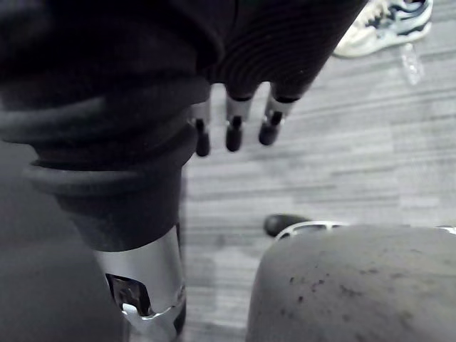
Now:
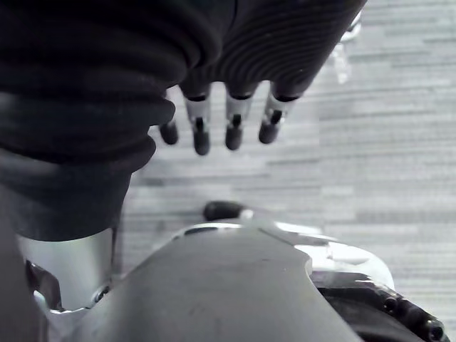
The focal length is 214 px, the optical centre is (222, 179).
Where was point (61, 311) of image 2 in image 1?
moved
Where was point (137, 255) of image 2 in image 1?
[199, 267]
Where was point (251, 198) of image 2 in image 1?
[317, 211]
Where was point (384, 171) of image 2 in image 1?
out of view
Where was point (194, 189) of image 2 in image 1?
[251, 203]
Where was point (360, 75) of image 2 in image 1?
[435, 74]
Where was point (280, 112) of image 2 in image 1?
on the gripper
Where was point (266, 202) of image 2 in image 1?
[333, 216]
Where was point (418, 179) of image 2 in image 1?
out of view
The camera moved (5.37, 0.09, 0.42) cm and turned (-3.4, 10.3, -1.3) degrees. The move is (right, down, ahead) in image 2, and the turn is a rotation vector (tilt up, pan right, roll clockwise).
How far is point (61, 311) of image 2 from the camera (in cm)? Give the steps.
In image 1: it moved, so can't triangulate
Estimated depth ≈ 6.8 cm
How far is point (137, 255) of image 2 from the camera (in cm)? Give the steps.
In image 1: (199, 267)
Lens distortion: small
Corrected for the turn = (199, 267) rotated by (3.4, -10.3, 1.3) degrees = (158, 254)
Shift in x = 158 − 137 = 21 px
Pixels from centre = 158 − 222 = -64 px
Depth = (focal length × move right − pixels from centre × move ahead) ÷ shift = (214 × 5.37 − (-64) × 0.42) ÷ 21 = (1149.18 − (-26.88)) ÷ 21 = 1176.06 ÷ 21 = 56.0 cm
